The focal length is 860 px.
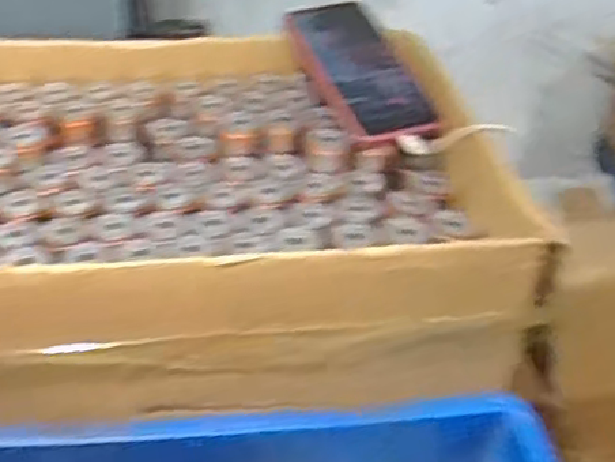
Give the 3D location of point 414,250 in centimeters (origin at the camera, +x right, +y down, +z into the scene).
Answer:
(6.5, 1.2, 53.9)

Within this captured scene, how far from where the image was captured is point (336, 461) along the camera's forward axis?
65.2cm

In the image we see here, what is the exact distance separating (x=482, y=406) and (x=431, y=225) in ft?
0.435

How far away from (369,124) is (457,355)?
211 millimetres

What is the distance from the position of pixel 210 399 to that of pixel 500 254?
20.4 centimetres

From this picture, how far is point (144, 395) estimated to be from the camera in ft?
1.759

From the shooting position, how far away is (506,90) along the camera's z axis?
57.68 inches

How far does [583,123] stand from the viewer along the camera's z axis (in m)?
1.540

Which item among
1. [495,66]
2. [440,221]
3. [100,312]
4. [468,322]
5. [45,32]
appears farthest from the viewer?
[495,66]

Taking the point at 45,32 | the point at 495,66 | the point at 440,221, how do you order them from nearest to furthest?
the point at 440,221 < the point at 45,32 < the point at 495,66

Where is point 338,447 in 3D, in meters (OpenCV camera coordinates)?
(0.023, 0.163, 0.654)

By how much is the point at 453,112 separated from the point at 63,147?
1.065 ft

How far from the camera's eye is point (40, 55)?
0.727 meters

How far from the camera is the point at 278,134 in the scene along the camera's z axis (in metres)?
0.699

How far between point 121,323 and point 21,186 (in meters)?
0.193

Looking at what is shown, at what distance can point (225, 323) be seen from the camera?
0.524 meters

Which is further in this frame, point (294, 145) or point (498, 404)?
point (294, 145)

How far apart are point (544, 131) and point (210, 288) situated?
1165 mm

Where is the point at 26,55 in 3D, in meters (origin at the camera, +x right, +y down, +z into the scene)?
(-0.243, -0.153, 0.722)

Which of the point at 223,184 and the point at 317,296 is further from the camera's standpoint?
the point at 223,184

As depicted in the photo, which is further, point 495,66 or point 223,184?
point 495,66

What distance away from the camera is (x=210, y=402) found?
55.7 centimetres

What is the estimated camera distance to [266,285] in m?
0.518
